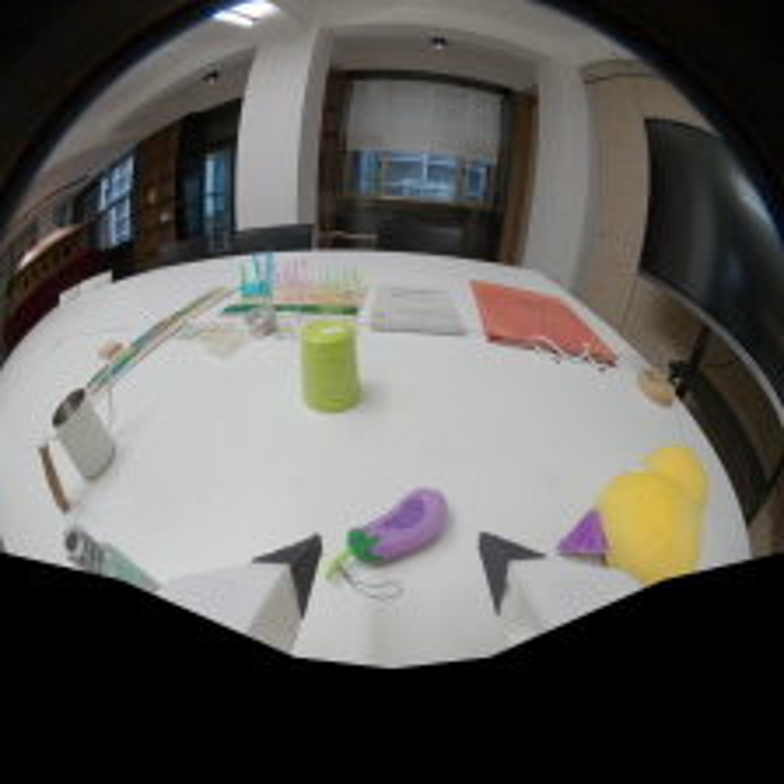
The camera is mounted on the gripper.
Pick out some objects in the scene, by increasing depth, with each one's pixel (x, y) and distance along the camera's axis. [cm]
purple eggplant toy: [418, 519], 21.8 cm
green thread spool: [330, 379], 32.6 cm
gray book: [397, 309], 58.1 cm
orange folder: [526, 320], 59.8 cm

